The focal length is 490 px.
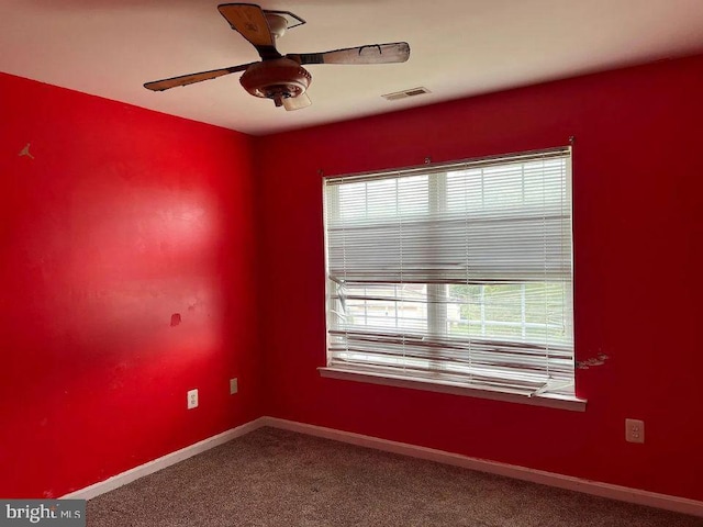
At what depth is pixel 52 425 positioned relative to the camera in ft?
8.48

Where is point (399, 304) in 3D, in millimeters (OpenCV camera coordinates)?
(325, 280, 3311)

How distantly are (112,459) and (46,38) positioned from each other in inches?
88.7

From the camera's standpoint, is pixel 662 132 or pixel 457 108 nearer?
pixel 662 132

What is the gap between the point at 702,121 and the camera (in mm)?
2355

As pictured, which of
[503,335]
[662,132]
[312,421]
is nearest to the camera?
[662,132]

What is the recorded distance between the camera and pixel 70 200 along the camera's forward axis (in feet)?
8.81

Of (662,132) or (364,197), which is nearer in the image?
(662,132)

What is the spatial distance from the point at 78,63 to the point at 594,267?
2795 millimetres

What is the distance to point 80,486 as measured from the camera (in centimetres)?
270

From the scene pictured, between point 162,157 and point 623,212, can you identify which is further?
point 162,157

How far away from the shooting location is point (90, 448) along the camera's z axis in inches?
108

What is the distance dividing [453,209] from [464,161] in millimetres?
296

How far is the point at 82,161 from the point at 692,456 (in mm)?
3567

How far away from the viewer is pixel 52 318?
258 centimetres

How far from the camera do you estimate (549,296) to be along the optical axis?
110 inches

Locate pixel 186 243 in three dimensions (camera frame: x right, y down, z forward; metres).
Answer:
(-1.13, -0.14, 3.33)

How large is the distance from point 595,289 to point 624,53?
1.19m

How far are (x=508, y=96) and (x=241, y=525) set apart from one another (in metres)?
2.77

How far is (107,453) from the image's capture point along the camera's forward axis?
284 cm

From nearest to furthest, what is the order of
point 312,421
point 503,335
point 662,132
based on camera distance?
1. point 662,132
2. point 503,335
3. point 312,421

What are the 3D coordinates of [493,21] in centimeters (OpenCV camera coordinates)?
(58, -99, 198)

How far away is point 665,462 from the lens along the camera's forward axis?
2484 millimetres
